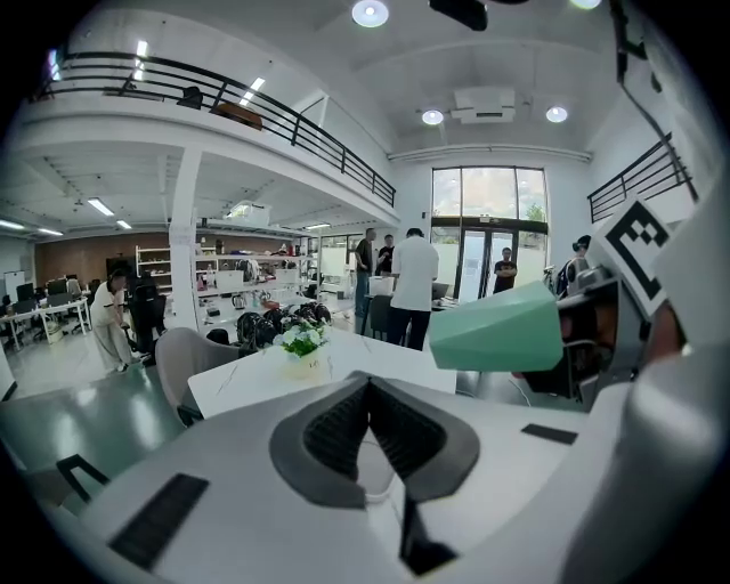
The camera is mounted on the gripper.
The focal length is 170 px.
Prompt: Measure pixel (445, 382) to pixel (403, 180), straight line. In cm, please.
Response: ~591.6 cm

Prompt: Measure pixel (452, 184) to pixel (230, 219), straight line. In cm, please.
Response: ~548.2 cm

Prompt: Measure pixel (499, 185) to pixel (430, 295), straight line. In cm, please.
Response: ~490.1 cm

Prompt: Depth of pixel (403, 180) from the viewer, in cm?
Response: ~487.3 cm

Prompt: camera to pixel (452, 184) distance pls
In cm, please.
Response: ~428.8 cm

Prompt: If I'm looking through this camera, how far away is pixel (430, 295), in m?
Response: ~1.438 m

